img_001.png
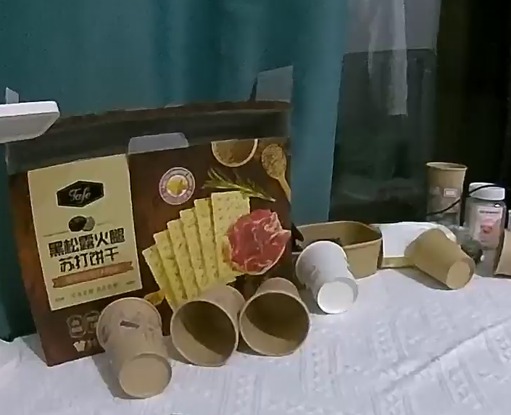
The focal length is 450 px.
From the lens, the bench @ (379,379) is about 401 mm away.
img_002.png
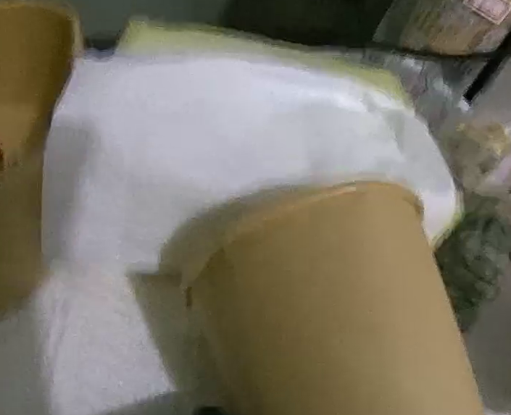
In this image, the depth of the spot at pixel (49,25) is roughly 150 mm.
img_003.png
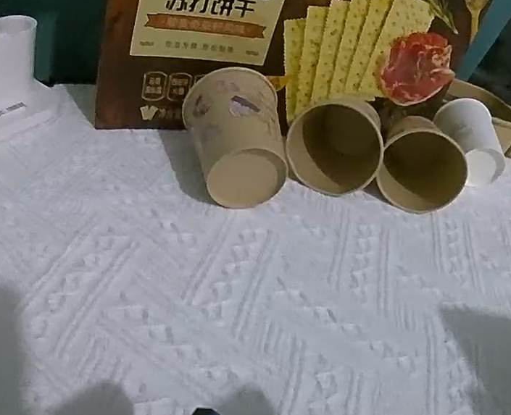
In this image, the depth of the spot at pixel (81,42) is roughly 431 mm.
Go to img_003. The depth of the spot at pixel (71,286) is 228 mm.
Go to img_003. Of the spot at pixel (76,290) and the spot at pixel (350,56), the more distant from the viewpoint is the spot at pixel (350,56).
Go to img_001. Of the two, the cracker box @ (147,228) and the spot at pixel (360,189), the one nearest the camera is the cracker box @ (147,228).
